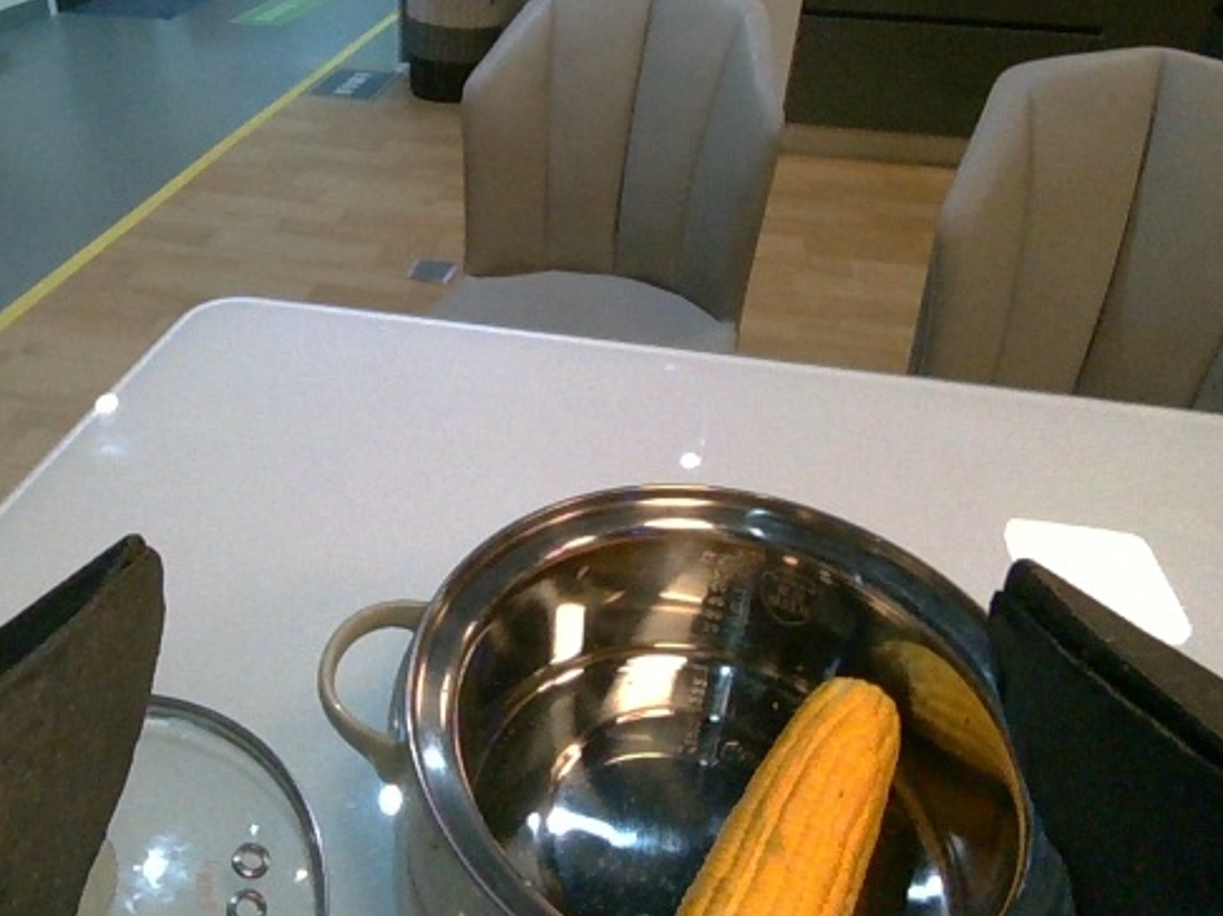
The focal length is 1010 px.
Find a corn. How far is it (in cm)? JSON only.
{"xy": [793, 821], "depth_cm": 33.3}
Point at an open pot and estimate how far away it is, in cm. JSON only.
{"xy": [720, 733], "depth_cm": 45.4}
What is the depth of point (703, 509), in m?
0.441
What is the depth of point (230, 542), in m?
0.637
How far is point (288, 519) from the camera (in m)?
0.658
